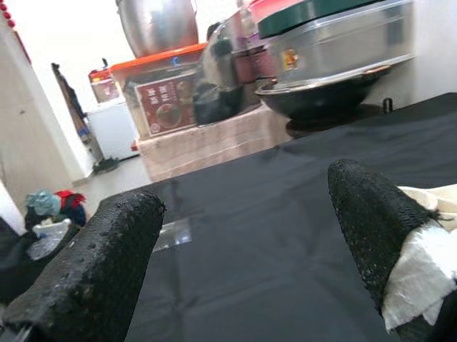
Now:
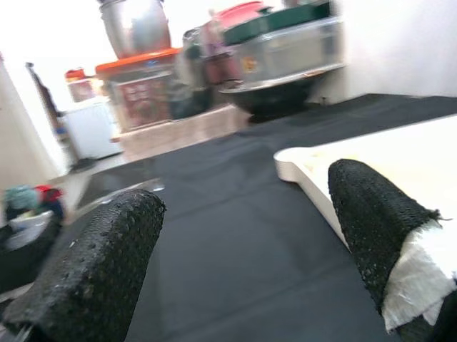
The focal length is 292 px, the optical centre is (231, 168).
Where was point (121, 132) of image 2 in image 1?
[141, 138]
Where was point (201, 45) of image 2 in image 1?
[229, 39]
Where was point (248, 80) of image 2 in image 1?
[288, 79]
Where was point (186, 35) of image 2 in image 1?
[211, 28]
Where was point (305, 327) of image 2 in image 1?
out of view
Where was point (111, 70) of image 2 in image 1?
[129, 70]
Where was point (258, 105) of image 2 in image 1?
[302, 109]
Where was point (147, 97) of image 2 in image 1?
[169, 100]
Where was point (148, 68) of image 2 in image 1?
[169, 67]
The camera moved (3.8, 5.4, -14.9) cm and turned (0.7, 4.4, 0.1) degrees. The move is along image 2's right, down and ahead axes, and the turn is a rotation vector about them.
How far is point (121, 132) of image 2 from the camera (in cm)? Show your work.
Same point in image 1: (141, 138)
Lens distortion: small
Corrected for the turn = (141, 138) rotated by (-0.7, -4.4, -0.1) degrees = (116, 141)
Parallax in y = 141 - 132 = 9 px, too small to triangulate
Depth by eye ≈ 116.9 cm
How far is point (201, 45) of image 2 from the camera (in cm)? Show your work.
Same point in image 1: (229, 39)
Lens distortion: small
Corrected for the turn = (229, 39) rotated by (-0.7, -4.4, -0.1) degrees = (206, 43)
Parallax in x = 206 - 201 = 5 px, too small to triangulate
Depth by eye ≈ 118.5 cm
